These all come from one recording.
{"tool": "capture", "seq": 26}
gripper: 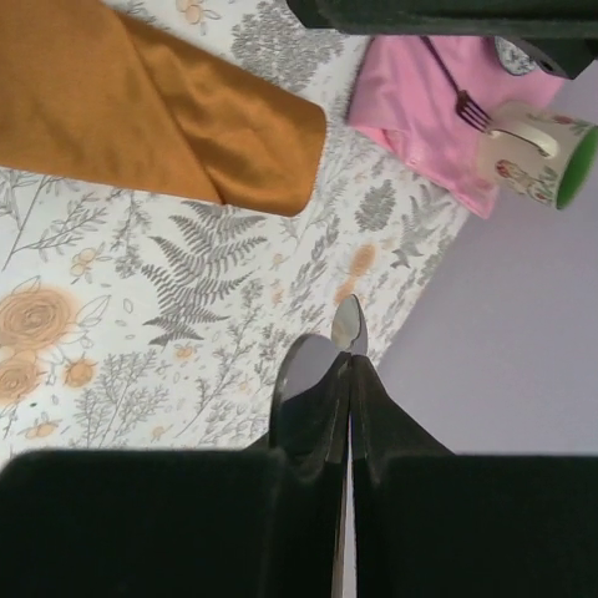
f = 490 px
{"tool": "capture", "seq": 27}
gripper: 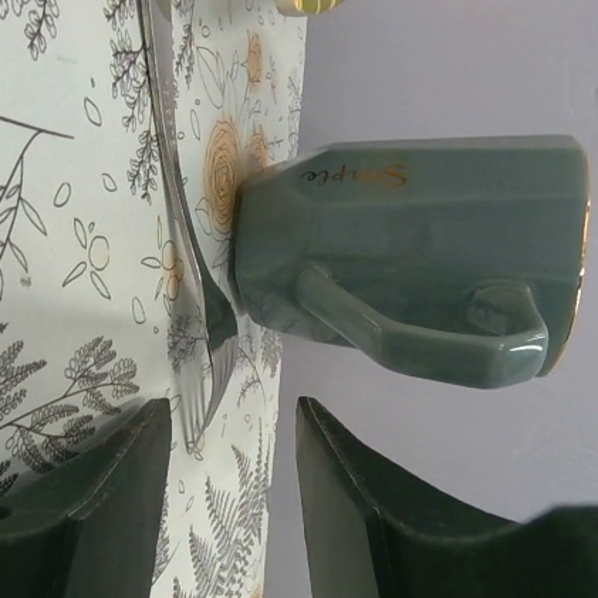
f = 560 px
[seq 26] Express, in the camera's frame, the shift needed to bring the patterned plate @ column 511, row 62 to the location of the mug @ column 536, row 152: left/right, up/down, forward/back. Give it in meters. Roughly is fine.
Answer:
0.03 m to the right, 0.09 m down, 0.02 m forward
